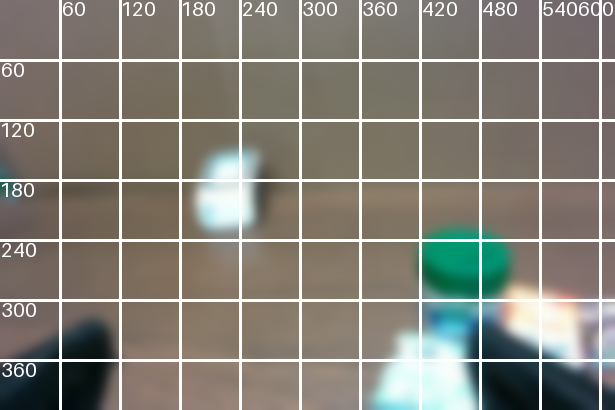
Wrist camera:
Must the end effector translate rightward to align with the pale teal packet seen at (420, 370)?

Yep.

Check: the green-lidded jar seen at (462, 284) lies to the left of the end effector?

Nope.

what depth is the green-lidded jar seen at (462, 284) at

26.5 cm.

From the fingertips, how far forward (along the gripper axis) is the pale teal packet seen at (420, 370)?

12.4 cm.

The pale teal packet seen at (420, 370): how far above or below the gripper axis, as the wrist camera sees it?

Down by 15.4 cm.

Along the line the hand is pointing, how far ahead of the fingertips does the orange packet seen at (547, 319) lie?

15.0 cm.

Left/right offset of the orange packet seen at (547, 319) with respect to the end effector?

Right by 19.6 cm.

